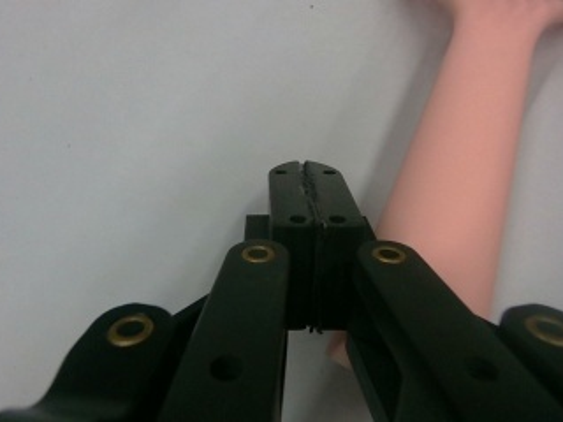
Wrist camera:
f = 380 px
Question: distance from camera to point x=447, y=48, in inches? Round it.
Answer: 5 inches

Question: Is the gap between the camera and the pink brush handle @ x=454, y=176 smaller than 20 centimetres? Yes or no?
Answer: yes

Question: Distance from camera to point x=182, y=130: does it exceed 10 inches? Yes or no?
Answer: no

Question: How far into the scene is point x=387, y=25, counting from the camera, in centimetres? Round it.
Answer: 13 centimetres

